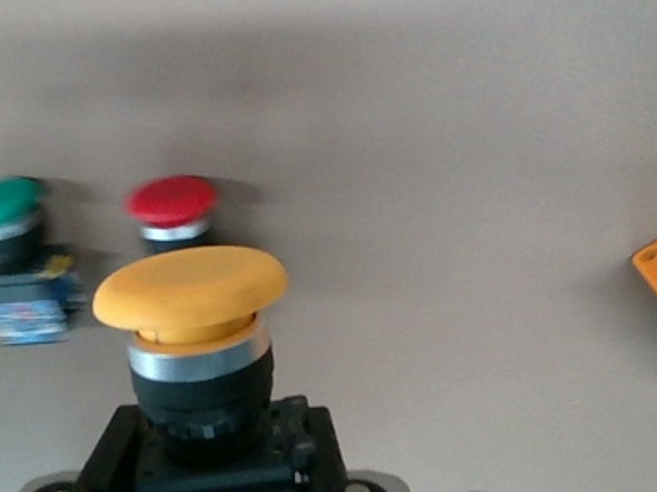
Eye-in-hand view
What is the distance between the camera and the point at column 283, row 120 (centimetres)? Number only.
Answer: 28.3
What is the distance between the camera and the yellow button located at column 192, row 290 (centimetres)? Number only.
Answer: 12.4
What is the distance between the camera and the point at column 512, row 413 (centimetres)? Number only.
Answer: 34.1
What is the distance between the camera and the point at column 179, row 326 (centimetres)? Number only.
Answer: 12.1
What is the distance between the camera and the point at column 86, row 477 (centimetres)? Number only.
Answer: 12.5
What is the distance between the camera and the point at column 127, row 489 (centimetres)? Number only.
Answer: 13.6
